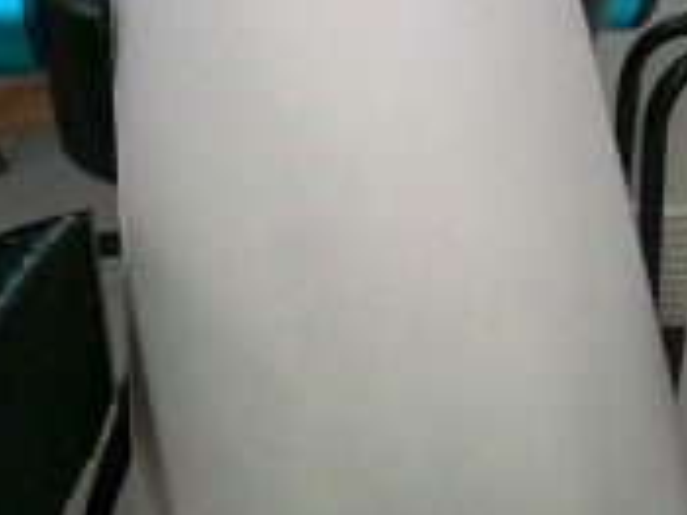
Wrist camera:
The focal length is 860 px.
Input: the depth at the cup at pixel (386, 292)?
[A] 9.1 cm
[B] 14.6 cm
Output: [A]
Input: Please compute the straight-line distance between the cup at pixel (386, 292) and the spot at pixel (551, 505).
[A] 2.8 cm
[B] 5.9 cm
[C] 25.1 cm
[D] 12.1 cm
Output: [A]
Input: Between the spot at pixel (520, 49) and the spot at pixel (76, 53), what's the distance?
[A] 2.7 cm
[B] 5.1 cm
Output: [B]
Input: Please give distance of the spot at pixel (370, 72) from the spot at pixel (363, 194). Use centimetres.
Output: 1.3 cm.
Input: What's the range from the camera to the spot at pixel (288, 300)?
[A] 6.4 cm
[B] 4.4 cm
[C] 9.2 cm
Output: [C]
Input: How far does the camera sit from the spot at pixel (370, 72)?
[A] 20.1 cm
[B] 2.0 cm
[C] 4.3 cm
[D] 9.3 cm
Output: [D]
